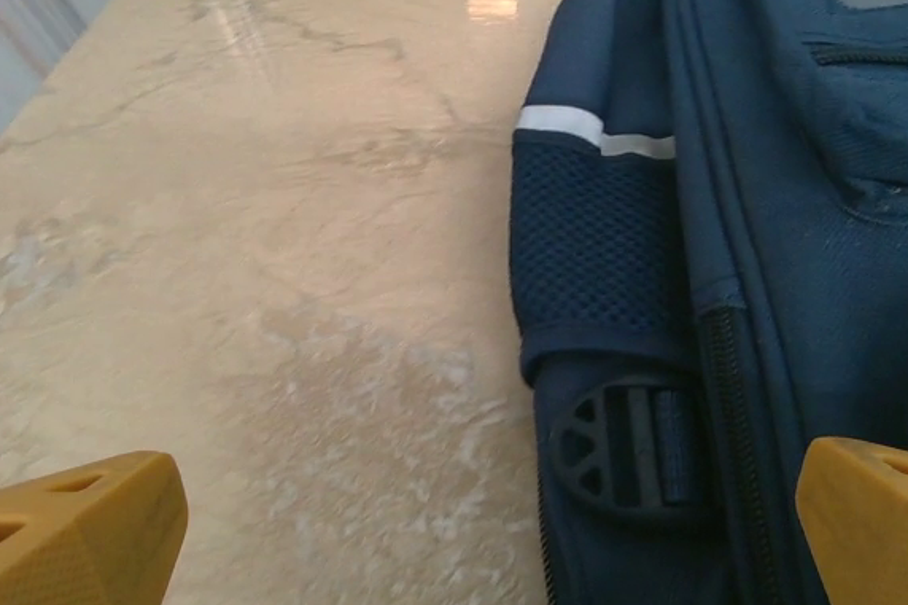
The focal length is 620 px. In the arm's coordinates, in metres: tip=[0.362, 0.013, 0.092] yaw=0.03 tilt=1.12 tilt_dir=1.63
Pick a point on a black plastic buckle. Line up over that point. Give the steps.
Black plastic buckle: pixel (630, 448)
Going straight down, the gripper lands at: (506, 572)
Gap right in the image ~ 0.030 m
Gap up in the image ~ 0.019 m
Image right, in the arm's axes = (cos(yaw), sin(yaw)) = (cos(0.03), sin(0.03)) = (1.000, 0.030)
Image up, in the arm's axes = (-sin(yaw), cos(yaw)) = (-0.030, 1.000)
Move = gap right * image right + gap up * image up = 0.030 * (1.000, 0.030) + 0.019 * (-0.030, 1.000) = (0.029, 0.020) m
Target = tip + move = (0.362, 0.013) + (0.029, 0.020) = (0.391, 0.033) m
Length of the move = sqrt(0.029**2 + 0.020**2) = 0.035 m
Already lined up (within 0.02 m)? 0.035 >= 0.02, so no
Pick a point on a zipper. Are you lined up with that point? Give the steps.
Zipper: pixel (725, 365)
Going straight down, the gripper lands at: (506, 572)
Gap right in the image ~ 0.049 m
Gap up in the image ~ 0.030 m
Image right, in the arm's axes = (cos(yaw), sin(yaw)) = (cos(0.03), sin(0.03)) = (1.000, 0.030)
Image up, in the arm's axes = (-sin(yaw), cos(yaw)) = (-0.030, 1.000)
Move = gap right * image right + gap up * image up = 0.049 * (1.000, 0.030) + 0.030 * (-0.030, 1.000) = (0.048, 0.031) m
Target = tip + move = (0.362, 0.013) + (0.048, 0.031) = (0.410, 0.044) m
Length of the move = sqrt(0.048**2 + 0.031**2) = 0.057 m
Lined up (within 0.02 m)? 0.057 >= 0.02, so no
